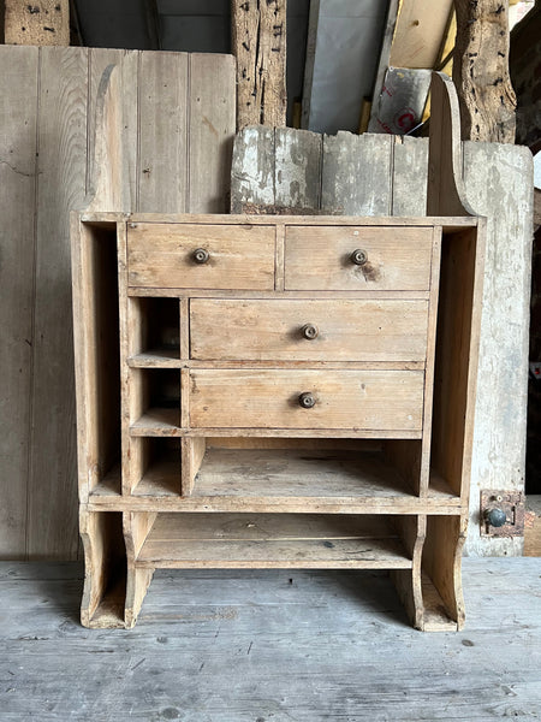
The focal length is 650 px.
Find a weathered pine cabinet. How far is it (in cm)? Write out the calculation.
Location: (279, 389)
Endpoints: (82, 495), (481, 283)
Apparent span = √((481 - 82)² + (495 - 283)²) = 452 px
True span ≈ 62.8 cm
Distance from the camera = focal length × true span / apparent span = 650 × 62.8 / 452 = 90.3 cm
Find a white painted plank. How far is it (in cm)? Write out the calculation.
Location: (500, 326)
Endpoints: (497, 554), (504, 146)
Apparent span = √((504 - 497)² + (554 - 146)²) = 408 px
True span ≈ 71.0 cm
Distance from the camera = focal length × true span / apparent span = 650 × 71.0 / 408 = 113.1 cm
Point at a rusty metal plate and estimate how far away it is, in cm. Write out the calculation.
Location: (507, 508)
Endpoints: (493, 489), (510, 536)
Apparent span = √((510 - 493)² + (536 - 489)²) = 50 px
True span ≈ 8.7 cm
Distance from the camera = focal length × true span / apparent span = 650 × 8.7 / 50 = 113.1 cm
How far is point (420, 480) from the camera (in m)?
0.906
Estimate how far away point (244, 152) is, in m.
1.109
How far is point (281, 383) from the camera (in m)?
0.894
